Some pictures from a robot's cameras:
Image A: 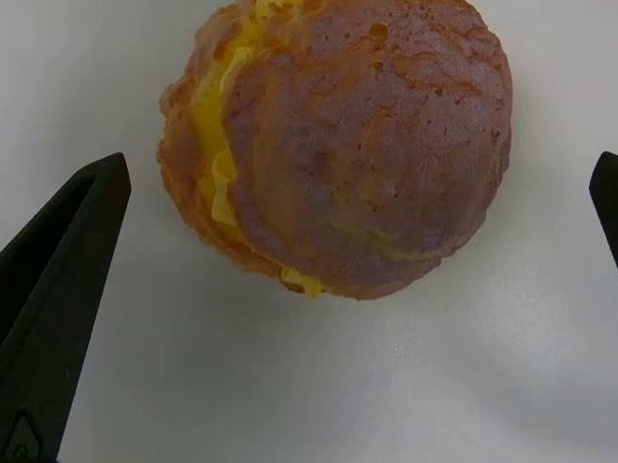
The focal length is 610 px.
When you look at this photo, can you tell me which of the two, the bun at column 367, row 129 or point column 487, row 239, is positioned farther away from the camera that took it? point column 487, row 239
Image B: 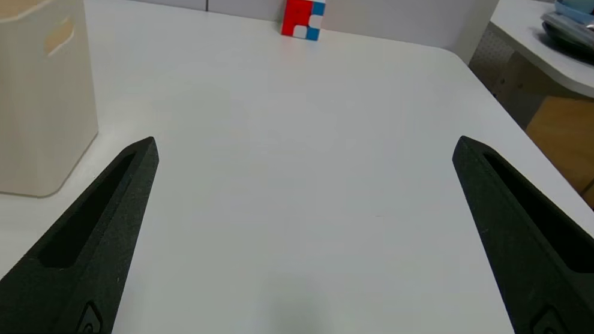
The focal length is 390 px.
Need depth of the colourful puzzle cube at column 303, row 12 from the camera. 56.5 cm
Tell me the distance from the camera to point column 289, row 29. 57.8 cm
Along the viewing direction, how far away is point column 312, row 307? 23.1 cm
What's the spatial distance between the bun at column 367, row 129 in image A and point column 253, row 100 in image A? 1.9 cm
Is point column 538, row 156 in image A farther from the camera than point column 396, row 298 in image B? no
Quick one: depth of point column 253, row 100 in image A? 9.7 cm
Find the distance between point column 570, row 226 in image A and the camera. 17.6 cm
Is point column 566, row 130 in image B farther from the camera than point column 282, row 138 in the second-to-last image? yes
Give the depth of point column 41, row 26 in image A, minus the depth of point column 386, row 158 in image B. -19.9 cm
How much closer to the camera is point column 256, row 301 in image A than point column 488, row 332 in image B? 6.4 cm
